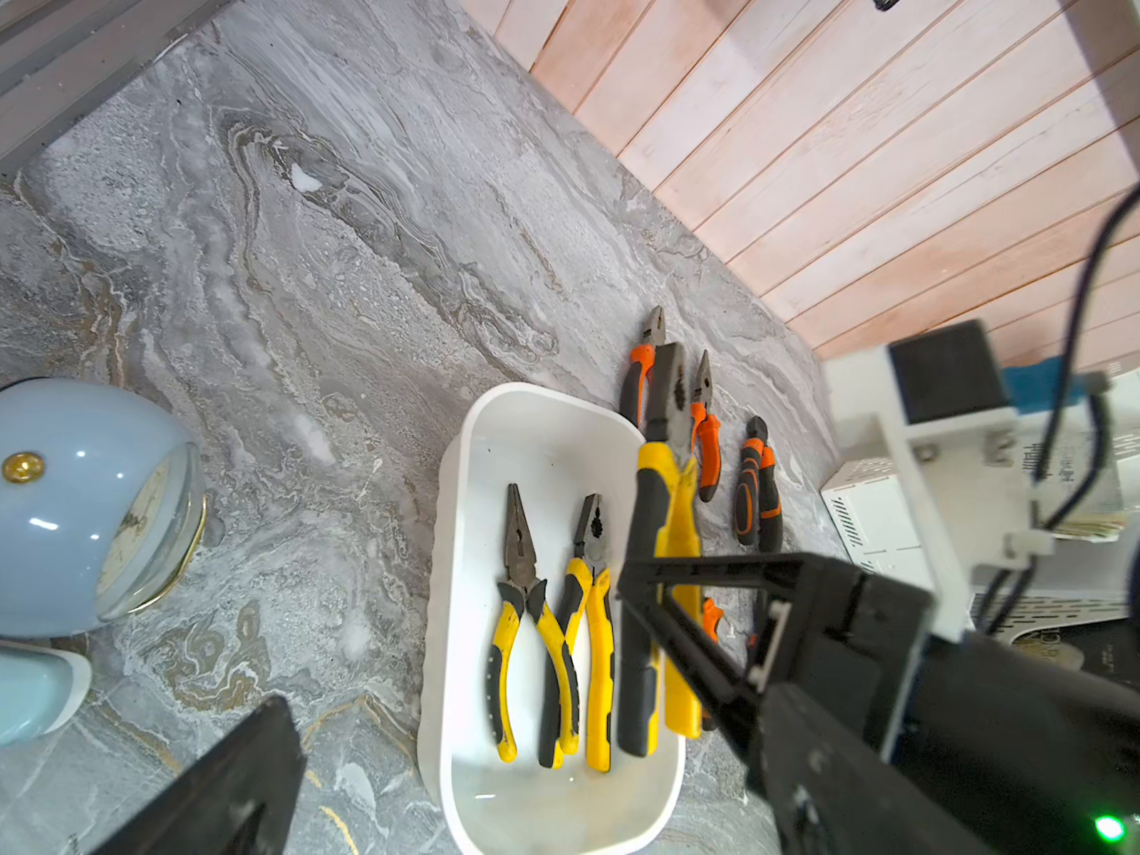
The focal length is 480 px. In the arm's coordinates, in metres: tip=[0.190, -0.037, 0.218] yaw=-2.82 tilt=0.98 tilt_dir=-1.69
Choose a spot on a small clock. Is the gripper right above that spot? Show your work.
Small clock: at (51, 518)
Where the gripper would land: (324, 669)
Error right in the picture ≈ -0.107 m
Error up in the picture ≈ 0.047 m
Picture right, in the arm's axes = (cos(yaw), sin(yaw)) = (cos(-2.82), sin(-2.82)) = (-0.949, -0.316)
Picture up, in the arm's axes = (-sin(yaw), cos(yaw)) = (0.316, -0.949)
Move = error right × picture right + error up × picture up = -0.107 × (-0.949, -0.316) + 0.047 × (0.316, -0.949) = (0.116, -0.011) m
New position = tip + move = (0.190, -0.037) + (0.116, -0.011) = (0.306, -0.048) m
Distance to move = √(0.116² + (-0.011)²) = 0.117 m
Lined up (within 0.02 m)? 0.117 ≥ 0.02, so no
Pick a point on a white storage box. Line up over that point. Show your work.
White storage box: at (536, 437)
Where the gripper would land: (324, 669)
Error right in the picture ≈ 0.127 m
Error up in the picture ≈ 0.148 m
Picture right, in the arm's axes = (cos(yaw), sin(yaw)) = (cos(-2.82), sin(-2.82)) = (-0.949, -0.316)
Picture up, in the arm's axes = (-sin(yaw), cos(yaw)) = (0.316, -0.949)
Move = error right × picture right + error up × picture up = 0.127 × (-0.949, -0.316) + 0.148 × (0.316, -0.949) = (-0.074, -0.181) m
New position = tip + move = (0.190, -0.037) + (-0.074, -0.181) = (0.116, -0.218) m
Distance to move = √((-0.074)² + (-0.181)²) = 0.196 m
Lined up already (within 0.02 m)? 0.196 ≥ 0.02, so no
